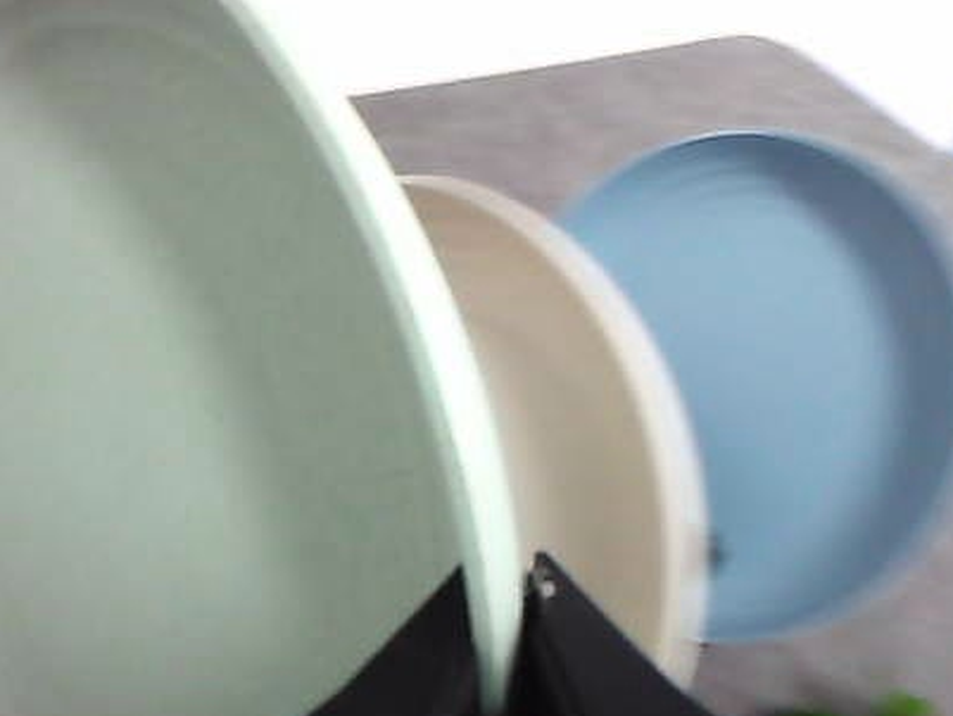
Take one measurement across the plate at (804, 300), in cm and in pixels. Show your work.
Physical size: about 18.4 cm
Opposite edges: (723, 134), (880, 586)
Size in the image = sqrt((880 - 723)^2 + (586 - 134)^2) = 478 px
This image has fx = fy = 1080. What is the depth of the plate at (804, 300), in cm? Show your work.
Distance from the camera = focal length * physical size / size in the image = 1080 * 18.4 / 478 = 41.6 cm
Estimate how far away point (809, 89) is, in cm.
92.9
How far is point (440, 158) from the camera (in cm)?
68.4
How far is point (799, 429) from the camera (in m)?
0.43
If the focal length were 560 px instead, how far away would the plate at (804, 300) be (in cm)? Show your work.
Distance from the camera = focal length * physical size / size in the image = 560 * 18.4 / 478 = 21.6 cm
